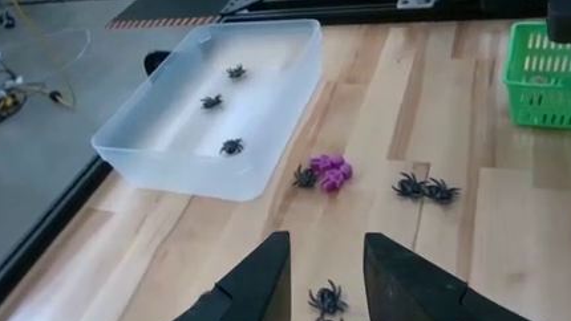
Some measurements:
Query: Which has the larger depth value, the spot at pixel (x=75, y=276) or the spot at pixel (x=510, y=287)?
Result: In this photo, of the spot at pixel (x=75, y=276) and the spot at pixel (x=510, y=287), the more distant one is the spot at pixel (x=75, y=276).
Query: Is the spot at pixel (x=522, y=223) less than 0.24 m from the camera? (Y/N)
Result: N
Query: which one is more distant the spot at pixel (x=246, y=98) or the spot at pixel (x=210, y=170)
Result: Of the spot at pixel (x=246, y=98) and the spot at pixel (x=210, y=170), the more remote from the camera is the spot at pixel (x=246, y=98).
Query: How far is the spot at pixel (x=203, y=40) from me, looking through this camera, in meters?
Result: From where the picture was taken, the spot at pixel (x=203, y=40) is about 0.606 m away.
Query: Compute the depth of the spot at pixel (x=299, y=150) in camera coordinates. Report lengths in meters.
Result: The spot at pixel (x=299, y=150) sits 0.464 m from the camera.
